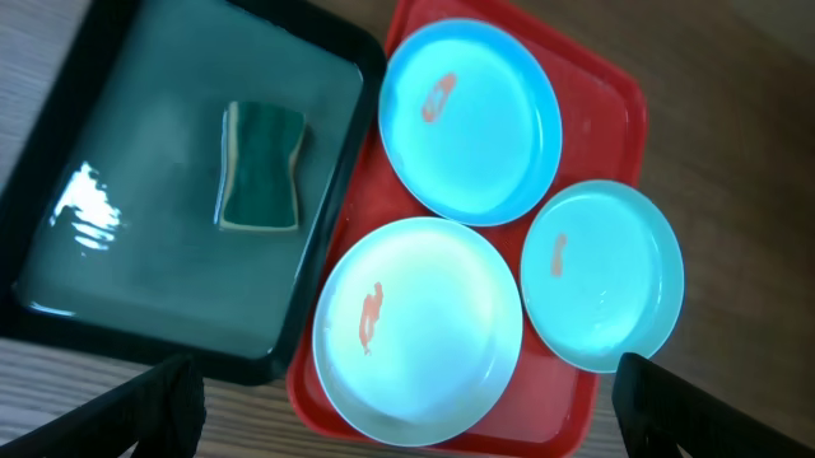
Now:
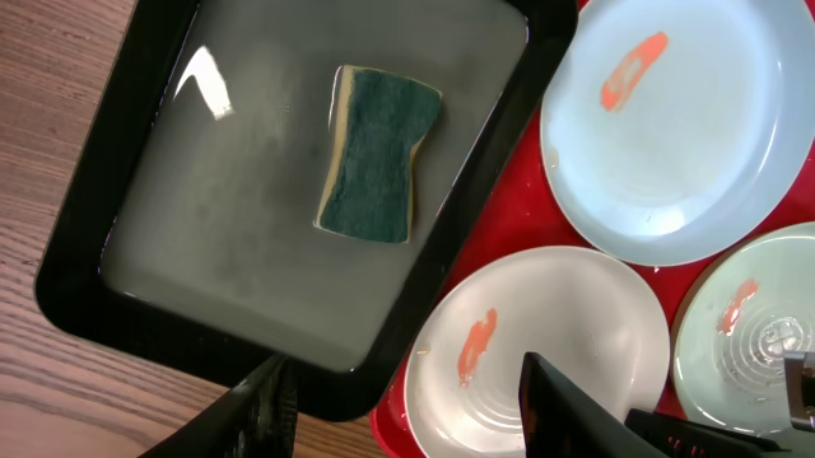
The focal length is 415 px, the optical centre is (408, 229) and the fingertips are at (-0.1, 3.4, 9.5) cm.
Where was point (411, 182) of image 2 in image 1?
[293, 183]
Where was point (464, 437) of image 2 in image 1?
[378, 402]
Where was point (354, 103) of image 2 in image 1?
[241, 125]
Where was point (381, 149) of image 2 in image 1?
[265, 156]
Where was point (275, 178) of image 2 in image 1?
[181, 194]
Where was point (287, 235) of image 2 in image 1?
[194, 240]
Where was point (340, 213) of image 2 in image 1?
[239, 207]
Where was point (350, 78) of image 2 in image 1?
[236, 107]
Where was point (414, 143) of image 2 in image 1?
[290, 152]
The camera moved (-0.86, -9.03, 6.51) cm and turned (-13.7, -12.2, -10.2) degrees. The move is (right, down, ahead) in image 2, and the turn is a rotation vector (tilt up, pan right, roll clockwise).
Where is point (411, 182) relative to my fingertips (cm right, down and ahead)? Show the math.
In image 1: (293, 183)
Lens distortion: small
Corrected for the turn = (293, 183) rotated by (13.7, 12.2, 10.2) degrees = (399, 69)
Disparity in y = 69 - 182 = -113 px
Pixels from centre = 69 - 229 = -160 px
Depth = (focal length * move down - pixels from centre * move ahead) / disparity = (415 * (-9.03) - (-160) * 6.51) / (-113) = (-3747.45 - (-1041.6)) / (-113) = -2705.85 / (-113) = 23.9 cm
Right of the camera = (x - centre x) * depth / focal length = (411 - 408) * 23.9 / 415 = 0.2 cm
Down from the camera = (y - centre y) * depth / focal length = (182 - 229) * 23.9 / 415 = -2.7 cm
Offset = (right, down, depth) - fingertips = (0.2, -2.7, 23.9) - (-0.1, 3.4, 9.5) = (0.3, -6.1, 14.4) cm
Would closing now pinch that exact spot? no
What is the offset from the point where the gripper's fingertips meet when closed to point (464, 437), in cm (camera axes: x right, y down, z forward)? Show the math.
In image 1: (378, 402)
Lens distortion: small
Corrected for the turn = (378, 402) rotated by (13.7, 12.2, 10.2) degrees = (446, 295)
Disparity in y = 295 - 437 = -142 px
Pixels from centre = 295 - 229 = 66 px
Depth = (focal length * move down - pixels from centre * move ahead) / disparity = (415 * (-9.03) - 66 * 6.51) / (-142) = (-3747.45 - 429.66) / (-142) = -4177.11 / (-142) = 29.4 cm
Right of the camera = (x - centre x) * depth / focal length = (464 - 408) * 29.4 / 415 = 4.0 cm
Down from the camera = (y - centre y) * depth / focal length = (437 - 229) * 29.4 / 415 = 14.7 cm
Offset = (right, down, depth) - fingertips = (4.0, 14.7, 29.4) - (-0.1, 3.4, 9.5) = (4.1, 11.3, 19.9) cm
Would closing now pinch that exact spot? no
